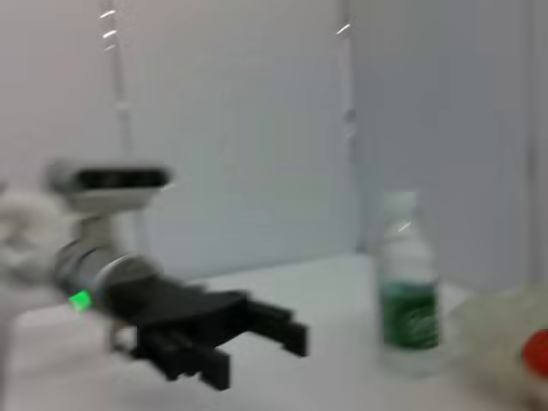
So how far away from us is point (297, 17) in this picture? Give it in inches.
34.8 inches
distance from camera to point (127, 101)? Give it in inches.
31.0 inches
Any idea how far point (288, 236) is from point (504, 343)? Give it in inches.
18.3 inches
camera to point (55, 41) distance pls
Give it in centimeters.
73.8 centimeters
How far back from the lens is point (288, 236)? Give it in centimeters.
93.0 centimeters
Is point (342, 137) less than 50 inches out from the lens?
yes
